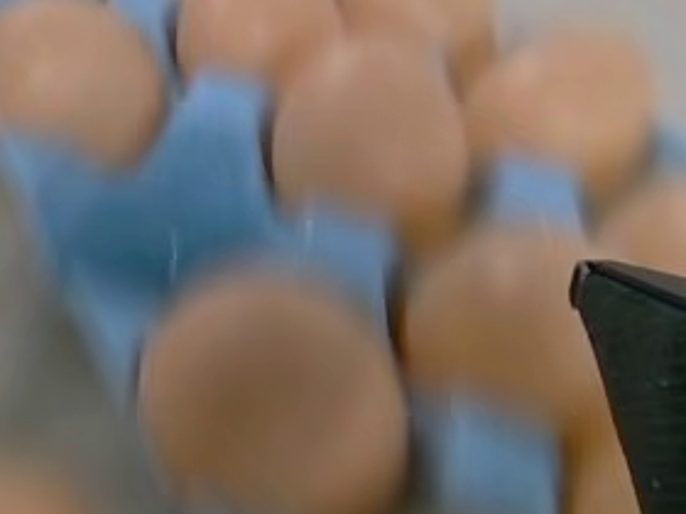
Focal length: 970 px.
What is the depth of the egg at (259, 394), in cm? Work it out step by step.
Physical size: about 4.5 cm
Edge pixels: (143, 348), (404, 453)
Size in pixels = sqrt((404 - 143)^2 + (453 - 348)^2) = 281 px
Depth = focal length * physical size / size in pixels = 970 * 4.5 / 281 = 15.5 cm
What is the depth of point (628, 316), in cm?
9.1
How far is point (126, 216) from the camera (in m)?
0.19
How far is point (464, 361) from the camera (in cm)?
16.8
